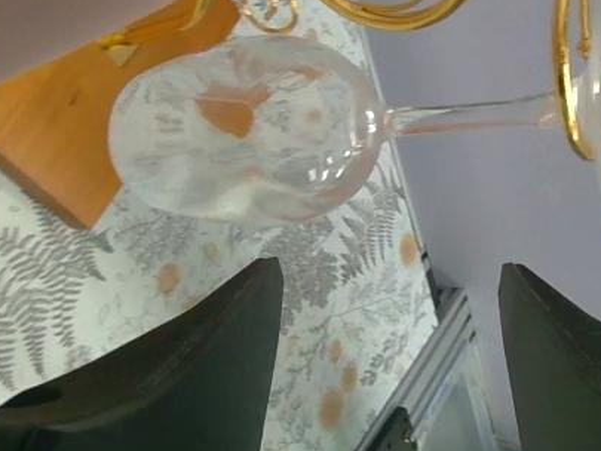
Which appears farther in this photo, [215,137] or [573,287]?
[573,287]

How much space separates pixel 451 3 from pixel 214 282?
0.305m

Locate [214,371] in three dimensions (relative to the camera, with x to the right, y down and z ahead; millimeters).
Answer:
(-12, 21, 98)

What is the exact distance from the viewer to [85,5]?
10.9 centimetres

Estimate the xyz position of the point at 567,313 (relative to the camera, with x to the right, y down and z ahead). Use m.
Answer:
(0.045, 0.015, 0.103)

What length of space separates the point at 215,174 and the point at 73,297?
23.5 centimetres

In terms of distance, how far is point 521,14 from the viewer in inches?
25.23

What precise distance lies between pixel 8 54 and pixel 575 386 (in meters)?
0.114

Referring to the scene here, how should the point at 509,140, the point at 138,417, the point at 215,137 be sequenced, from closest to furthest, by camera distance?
the point at 138,417 < the point at 215,137 < the point at 509,140

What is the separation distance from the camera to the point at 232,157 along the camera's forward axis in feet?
0.725

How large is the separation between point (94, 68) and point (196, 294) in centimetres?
18.1

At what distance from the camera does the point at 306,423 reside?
1.977 feet

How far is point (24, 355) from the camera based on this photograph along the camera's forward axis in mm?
400

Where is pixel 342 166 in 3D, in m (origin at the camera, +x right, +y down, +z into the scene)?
(0.015, -0.020, 0.218)

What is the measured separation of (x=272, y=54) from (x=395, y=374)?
56.8 centimetres

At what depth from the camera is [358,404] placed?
0.670m

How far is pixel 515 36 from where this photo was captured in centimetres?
65.6

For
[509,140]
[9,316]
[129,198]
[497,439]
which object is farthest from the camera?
[497,439]

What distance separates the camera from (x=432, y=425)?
2.584 feet

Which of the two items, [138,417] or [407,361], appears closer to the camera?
[138,417]

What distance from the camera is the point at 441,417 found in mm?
811

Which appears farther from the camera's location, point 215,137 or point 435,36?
point 435,36

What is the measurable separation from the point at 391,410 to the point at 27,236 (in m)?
0.455
